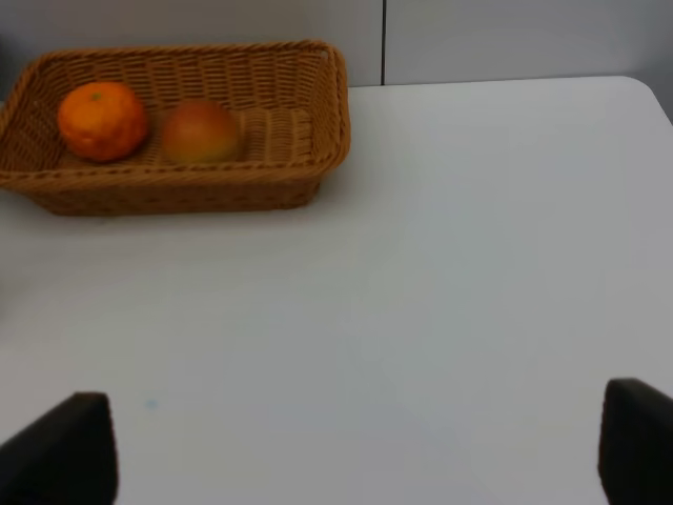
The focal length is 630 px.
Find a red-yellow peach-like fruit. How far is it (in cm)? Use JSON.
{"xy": [201, 130], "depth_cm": 51.1}
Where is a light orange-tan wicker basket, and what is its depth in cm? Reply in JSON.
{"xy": [180, 197], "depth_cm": 49.7}
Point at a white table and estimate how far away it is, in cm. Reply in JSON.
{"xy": [452, 263], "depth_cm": 47.9}
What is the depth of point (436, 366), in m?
0.418
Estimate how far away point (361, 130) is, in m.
0.594
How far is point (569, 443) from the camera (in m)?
0.380
